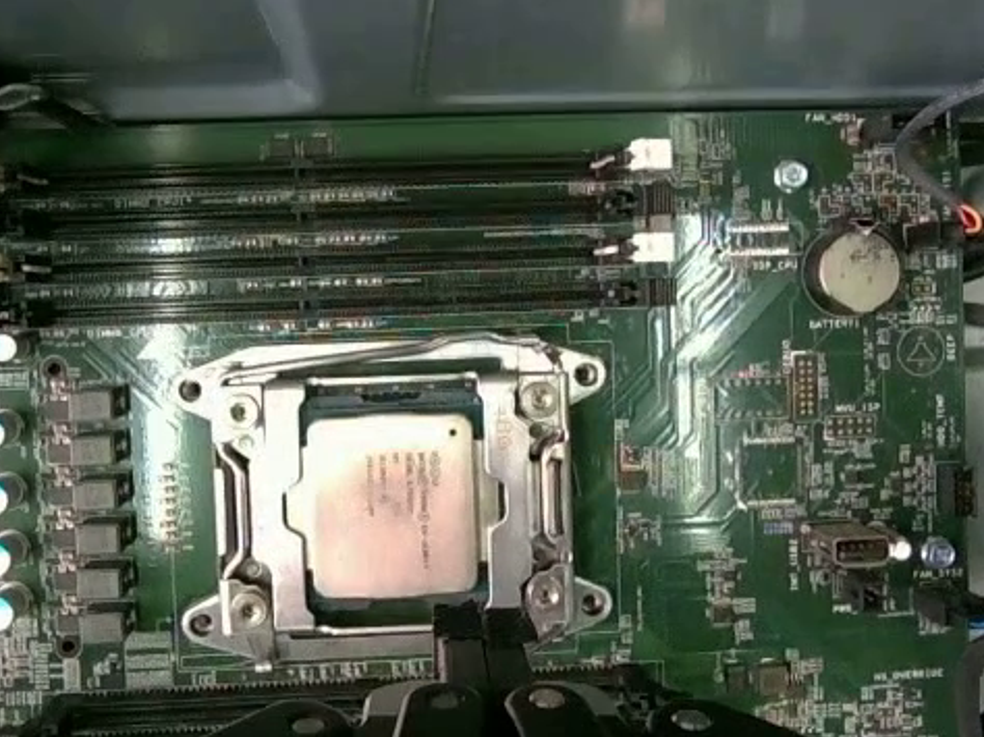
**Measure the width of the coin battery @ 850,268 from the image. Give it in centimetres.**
It's about 2.3cm across.

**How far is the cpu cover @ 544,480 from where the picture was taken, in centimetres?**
About 19.2cm from the camera.

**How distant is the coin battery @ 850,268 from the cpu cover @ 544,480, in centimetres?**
The distance is about 8.9cm.

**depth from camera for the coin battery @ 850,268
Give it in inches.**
Around 7.7in.

